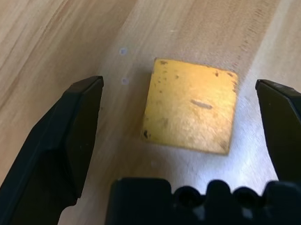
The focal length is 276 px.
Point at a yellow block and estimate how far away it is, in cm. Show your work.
Pixel: (191, 105)
Opposite edges: (147, 98), (234, 114)
Size in the image = √((234 − 147)² + (114 − 98)²) = 88 px
Physical size ≈ 3.8 cm
Distance from the camera = focal length × physical size / size in the image = 276 × 3.8 / 88 = 11.9 cm
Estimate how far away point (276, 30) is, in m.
0.169
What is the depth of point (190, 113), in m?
0.119
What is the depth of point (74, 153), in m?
0.084
